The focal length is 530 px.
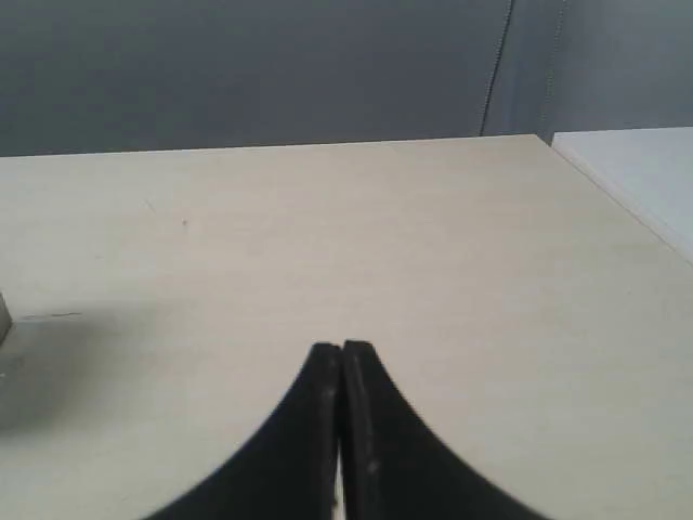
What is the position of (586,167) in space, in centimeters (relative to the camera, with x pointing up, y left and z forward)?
(8.3, -28.4, 63.4)

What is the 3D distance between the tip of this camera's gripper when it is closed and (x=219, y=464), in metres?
0.218

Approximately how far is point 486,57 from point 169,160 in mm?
531

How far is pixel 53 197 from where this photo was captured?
54.6 cm

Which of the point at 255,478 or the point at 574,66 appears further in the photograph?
the point at 574,66

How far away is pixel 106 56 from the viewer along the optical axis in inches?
29.25

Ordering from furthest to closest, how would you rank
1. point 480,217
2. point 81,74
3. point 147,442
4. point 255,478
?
point 81,74 > point 480,217 > point 147,442 > point 255,478

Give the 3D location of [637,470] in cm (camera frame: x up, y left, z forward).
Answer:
(-13.1, -16.4, 30.3)

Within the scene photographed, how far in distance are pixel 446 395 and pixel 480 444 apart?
0.124ft

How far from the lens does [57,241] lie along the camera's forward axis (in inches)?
19.03

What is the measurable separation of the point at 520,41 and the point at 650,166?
32.9cm

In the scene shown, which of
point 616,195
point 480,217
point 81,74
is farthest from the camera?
point 81,74

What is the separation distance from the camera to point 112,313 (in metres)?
0.404

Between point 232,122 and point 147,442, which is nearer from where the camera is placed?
point 147,442

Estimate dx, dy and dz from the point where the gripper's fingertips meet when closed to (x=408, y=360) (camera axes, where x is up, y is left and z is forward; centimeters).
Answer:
(-5.2, -4.4, 24.9)

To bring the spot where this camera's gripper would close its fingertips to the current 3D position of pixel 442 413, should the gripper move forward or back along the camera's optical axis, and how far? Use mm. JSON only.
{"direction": "forward", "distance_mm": 212}

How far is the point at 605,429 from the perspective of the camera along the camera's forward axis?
32.6 centimetres

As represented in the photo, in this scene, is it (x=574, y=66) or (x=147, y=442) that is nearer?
(x=147, y=442)

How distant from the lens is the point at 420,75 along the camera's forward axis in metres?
0.849

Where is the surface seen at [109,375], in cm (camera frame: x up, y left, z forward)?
(-9.1, 15.5, 35.5)

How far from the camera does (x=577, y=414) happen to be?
1.097 feet

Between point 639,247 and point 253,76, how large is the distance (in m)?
0.563

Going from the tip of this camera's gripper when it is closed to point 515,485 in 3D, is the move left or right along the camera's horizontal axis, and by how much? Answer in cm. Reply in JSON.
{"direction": "right", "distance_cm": 9.4}

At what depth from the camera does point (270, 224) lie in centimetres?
51.0

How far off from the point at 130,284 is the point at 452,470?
1.340ft

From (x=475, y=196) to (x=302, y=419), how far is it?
503 millimetres

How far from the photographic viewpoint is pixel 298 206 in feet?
1.767
